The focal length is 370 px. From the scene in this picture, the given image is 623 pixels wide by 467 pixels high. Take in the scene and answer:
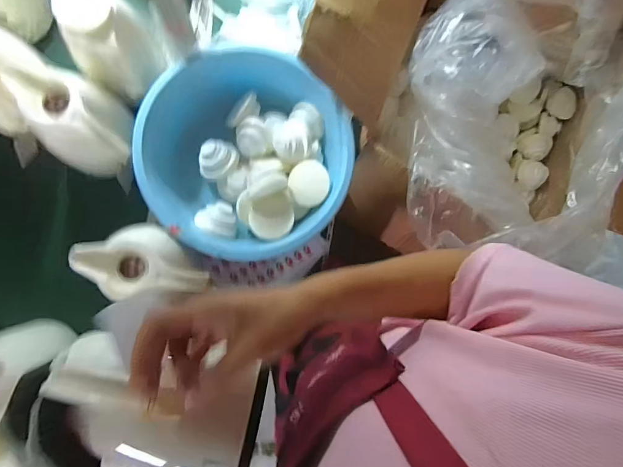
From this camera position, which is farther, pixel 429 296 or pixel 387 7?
pixel 387 7

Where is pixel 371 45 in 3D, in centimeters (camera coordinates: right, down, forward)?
(11.0, -34.6, 67.9)

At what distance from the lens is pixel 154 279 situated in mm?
544

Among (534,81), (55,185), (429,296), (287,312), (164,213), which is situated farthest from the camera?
(534,81)

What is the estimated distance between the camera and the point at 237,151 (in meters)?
0.715

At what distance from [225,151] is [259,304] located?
1.573 feet

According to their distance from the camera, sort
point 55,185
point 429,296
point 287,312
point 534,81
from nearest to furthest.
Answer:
point 287,312 < point 429,296 < point 55,185 < point 534,81

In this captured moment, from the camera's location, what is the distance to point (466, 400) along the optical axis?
23.1 centimetres

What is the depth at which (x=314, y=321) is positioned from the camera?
0.310m

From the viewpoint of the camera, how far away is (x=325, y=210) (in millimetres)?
648

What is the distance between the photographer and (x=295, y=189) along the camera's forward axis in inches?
27.32

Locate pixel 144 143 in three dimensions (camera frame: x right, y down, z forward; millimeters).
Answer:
(-282, -152, 621)

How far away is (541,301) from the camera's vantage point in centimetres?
28.0

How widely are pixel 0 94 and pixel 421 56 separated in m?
0.726

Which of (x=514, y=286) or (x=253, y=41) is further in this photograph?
(x=253, y=41)

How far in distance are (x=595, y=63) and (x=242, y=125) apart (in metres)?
0.811

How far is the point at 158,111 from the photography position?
62.2cm

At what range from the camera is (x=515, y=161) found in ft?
3.336

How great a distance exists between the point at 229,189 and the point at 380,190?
31.2cm

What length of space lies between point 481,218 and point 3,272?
0.952 m

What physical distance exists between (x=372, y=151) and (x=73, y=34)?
0.551m

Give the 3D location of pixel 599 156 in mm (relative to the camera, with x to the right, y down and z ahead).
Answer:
(548, -147, 708)

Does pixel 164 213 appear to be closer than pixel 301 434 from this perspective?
No
